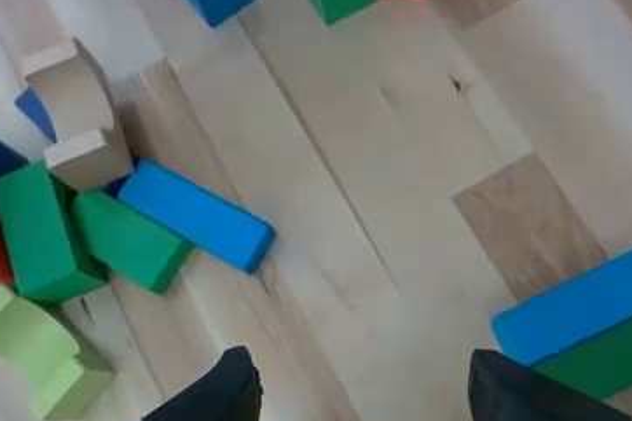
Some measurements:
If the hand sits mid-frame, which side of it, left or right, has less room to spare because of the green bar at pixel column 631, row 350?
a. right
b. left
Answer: a
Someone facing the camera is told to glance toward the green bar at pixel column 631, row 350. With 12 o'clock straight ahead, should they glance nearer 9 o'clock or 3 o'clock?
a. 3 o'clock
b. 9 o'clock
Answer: b
